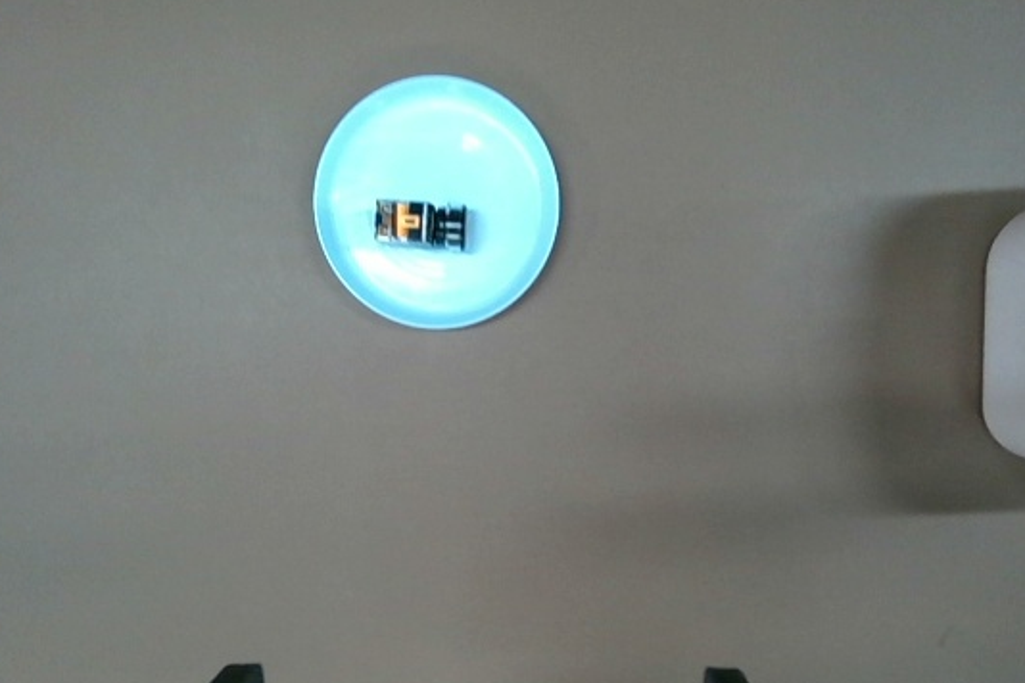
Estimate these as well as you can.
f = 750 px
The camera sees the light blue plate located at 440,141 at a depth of 57.0 centimetres.
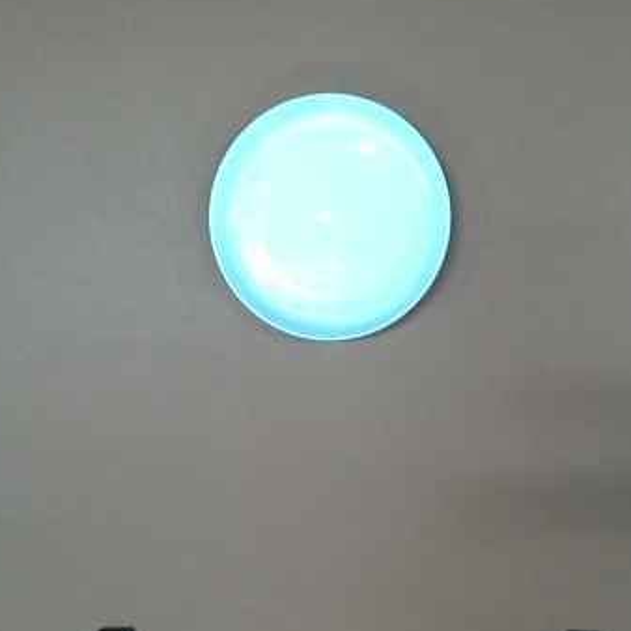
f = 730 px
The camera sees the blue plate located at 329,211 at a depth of 56.9 centimetres.
